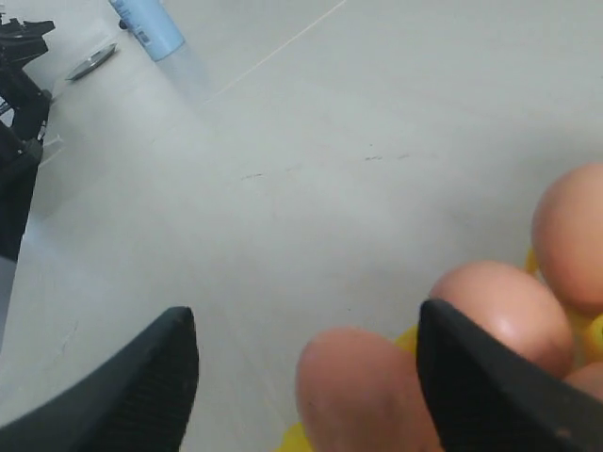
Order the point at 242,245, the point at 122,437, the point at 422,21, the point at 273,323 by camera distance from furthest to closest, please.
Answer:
1. the point at 422,21
2. the point at 242,245
3. the point at 273,323
4. the point at 122,437

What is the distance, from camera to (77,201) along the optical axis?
1.981ft

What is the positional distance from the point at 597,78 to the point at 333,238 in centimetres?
19.3

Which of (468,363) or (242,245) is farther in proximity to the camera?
(242,245)

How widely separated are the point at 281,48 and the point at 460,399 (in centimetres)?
61.8

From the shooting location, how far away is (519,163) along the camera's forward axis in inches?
10.69

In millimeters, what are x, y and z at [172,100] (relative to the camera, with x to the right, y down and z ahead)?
(-199, -170, 730)

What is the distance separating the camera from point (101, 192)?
0.583m

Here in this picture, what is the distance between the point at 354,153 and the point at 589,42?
176 mm

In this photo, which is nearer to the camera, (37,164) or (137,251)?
(137,251)

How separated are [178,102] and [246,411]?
22.25 inches

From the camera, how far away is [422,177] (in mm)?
304

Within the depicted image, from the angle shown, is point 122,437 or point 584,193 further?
point 584,193

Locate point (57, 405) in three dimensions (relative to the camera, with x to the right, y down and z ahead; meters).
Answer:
(-0.039, 0.032, 0.075)

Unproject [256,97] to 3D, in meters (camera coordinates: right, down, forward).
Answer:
(-0.052, -0.134, 0.560)

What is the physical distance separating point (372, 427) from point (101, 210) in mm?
483

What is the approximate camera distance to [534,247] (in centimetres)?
16.5

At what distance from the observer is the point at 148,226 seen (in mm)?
450

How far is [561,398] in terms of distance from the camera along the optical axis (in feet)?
0.239

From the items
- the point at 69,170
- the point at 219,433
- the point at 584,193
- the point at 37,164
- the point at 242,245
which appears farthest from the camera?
the point at 37,164

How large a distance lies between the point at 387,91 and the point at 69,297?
34.0 centimetres

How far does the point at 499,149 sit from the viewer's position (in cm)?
28.9

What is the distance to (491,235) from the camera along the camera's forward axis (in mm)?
244
